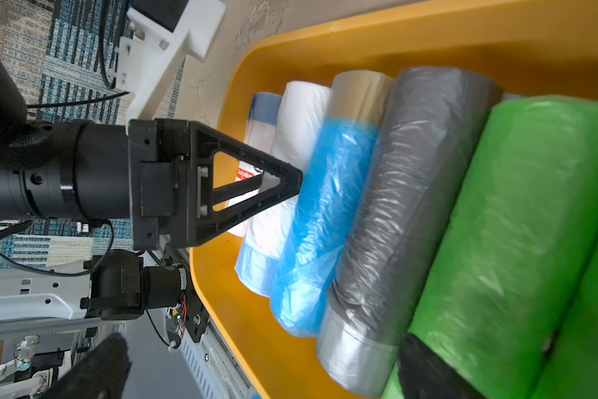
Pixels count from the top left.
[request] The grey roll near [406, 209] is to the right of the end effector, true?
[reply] yes
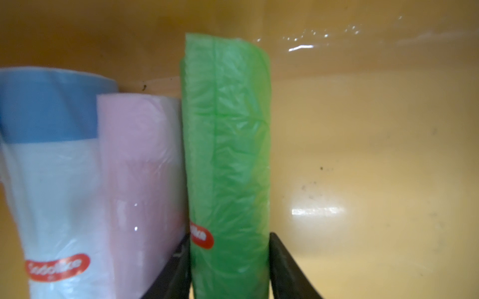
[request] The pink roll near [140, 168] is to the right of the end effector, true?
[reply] no
